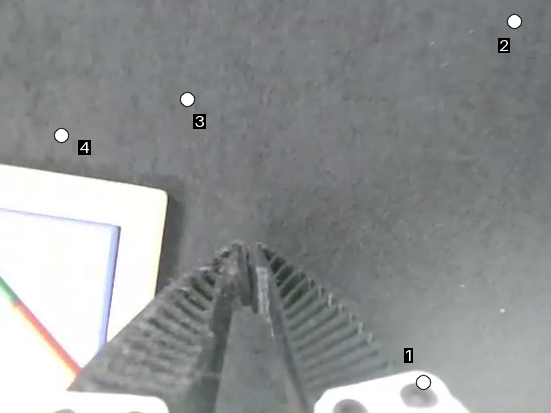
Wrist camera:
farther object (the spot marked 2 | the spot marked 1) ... spot marked 2
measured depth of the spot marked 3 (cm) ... 12.7
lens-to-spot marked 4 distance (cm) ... 12.8
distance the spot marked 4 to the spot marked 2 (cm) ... 13.4
